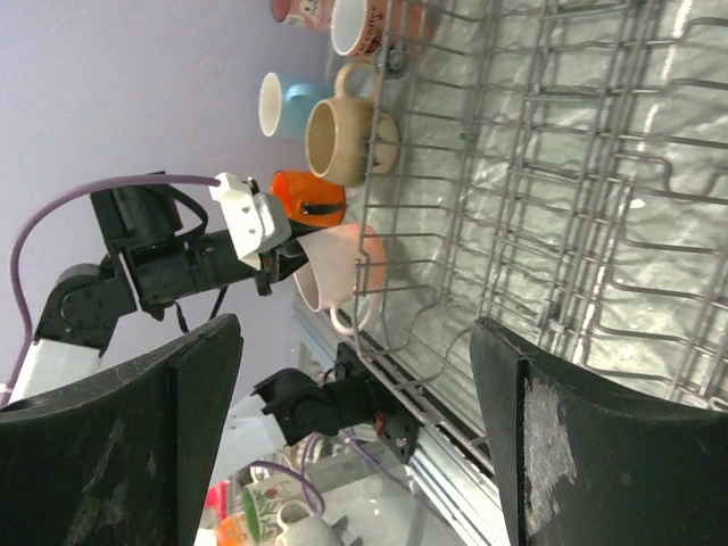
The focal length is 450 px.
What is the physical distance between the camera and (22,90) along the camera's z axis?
54.2 cm

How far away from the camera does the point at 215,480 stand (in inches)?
19.08

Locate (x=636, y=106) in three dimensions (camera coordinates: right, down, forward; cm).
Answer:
(17.5, -10.8, 29.4)

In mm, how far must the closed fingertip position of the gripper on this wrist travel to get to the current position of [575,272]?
197

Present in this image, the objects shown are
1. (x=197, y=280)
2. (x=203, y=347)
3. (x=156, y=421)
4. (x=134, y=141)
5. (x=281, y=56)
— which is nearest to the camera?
(x=156, y=421)

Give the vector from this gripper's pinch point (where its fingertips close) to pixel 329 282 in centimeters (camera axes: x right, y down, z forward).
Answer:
(-4.3, -0.3, 32.4)

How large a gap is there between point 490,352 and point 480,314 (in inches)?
12.53

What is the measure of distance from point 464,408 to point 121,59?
0.60 m

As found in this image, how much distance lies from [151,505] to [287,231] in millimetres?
308

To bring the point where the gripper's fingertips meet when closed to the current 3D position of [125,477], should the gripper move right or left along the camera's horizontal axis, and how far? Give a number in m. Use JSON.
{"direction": "left", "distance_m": 0.039}

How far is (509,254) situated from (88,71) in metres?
0.57

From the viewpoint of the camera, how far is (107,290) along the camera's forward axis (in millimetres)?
399

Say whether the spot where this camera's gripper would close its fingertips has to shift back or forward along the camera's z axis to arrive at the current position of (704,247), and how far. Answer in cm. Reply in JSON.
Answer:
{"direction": "forward", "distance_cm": 11.6}

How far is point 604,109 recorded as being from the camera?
312 mm

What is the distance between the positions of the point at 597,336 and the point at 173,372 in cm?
31.5

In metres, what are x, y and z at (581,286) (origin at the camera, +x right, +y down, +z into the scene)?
(0.158, 0.012, 0.336)

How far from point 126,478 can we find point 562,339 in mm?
339

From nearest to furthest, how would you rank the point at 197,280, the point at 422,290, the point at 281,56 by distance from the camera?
the point at 197,280, the point at 422,290, the point at 281,56

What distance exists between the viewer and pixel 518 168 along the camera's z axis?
0.38 metres

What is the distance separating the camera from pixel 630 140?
0.30m

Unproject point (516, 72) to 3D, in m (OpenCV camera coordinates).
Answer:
(0.122, -0.166, 0.374)

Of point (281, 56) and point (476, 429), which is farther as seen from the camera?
point (281, 56)

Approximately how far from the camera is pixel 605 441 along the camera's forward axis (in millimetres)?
64

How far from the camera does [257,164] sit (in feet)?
2.33

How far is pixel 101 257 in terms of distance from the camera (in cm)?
64.7

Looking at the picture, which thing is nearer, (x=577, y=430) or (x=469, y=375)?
(x=577, y=430)

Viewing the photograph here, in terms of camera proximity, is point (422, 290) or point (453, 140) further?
point (422, 290)
